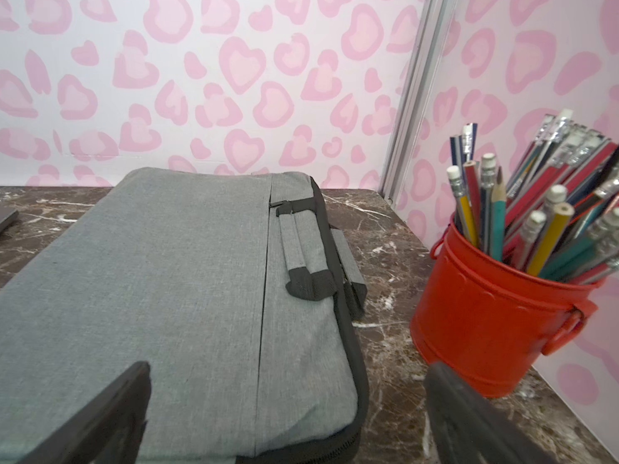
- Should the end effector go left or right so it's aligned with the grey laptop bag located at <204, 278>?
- It's left for the grey laptop bag located at <204, 278>.
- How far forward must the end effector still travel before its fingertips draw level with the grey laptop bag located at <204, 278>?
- That'd be 15.3cm.
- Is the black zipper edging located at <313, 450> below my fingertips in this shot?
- Yes.
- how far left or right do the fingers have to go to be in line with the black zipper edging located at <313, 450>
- Close to 1.5cm right.
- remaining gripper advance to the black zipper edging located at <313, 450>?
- 2.6cm forward.
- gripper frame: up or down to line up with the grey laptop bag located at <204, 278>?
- In the end effector's frame, the vertical direction toward the grey laptop bag located at <204, 278> is down.
